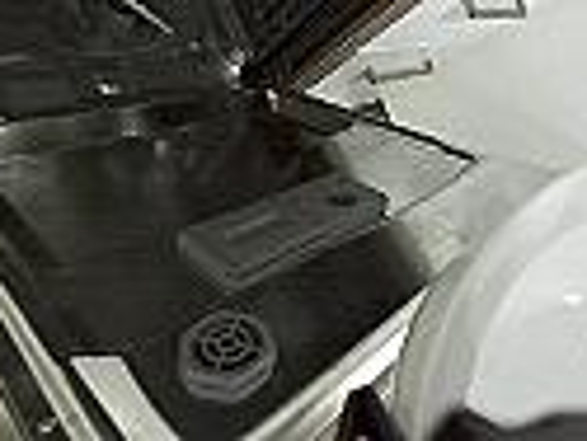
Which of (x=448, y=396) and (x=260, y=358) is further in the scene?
(x=260, y=358)

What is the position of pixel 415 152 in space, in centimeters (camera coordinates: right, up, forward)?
(16.5, 9.2, 56.7)

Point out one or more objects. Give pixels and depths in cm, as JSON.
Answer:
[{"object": "round ribbed cap", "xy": [232, 354], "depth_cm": 22.0}, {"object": "lowered dishwasher door", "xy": [223, 236], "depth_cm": 34.0}]

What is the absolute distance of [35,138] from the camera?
0.561 m

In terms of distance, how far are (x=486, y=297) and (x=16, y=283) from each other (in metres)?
0.302

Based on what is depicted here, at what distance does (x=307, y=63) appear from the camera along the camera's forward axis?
2.543 ft

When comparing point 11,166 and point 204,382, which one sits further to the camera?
point 11,166

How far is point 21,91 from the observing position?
2.173 ft

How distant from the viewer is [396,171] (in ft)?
1.717

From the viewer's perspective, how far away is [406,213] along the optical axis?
0.377 metres

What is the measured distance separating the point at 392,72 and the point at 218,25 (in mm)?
379

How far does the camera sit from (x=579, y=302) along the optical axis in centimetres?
15.7

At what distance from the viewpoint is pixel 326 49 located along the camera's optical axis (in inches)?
29.21

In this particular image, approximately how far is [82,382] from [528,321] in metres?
0.217

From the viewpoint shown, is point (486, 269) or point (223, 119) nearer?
point (486, 269)

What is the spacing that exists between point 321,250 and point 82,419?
19.1 cm

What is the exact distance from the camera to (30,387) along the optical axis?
0.271 metres

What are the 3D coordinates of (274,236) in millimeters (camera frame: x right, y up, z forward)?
(-15, -13, 345)
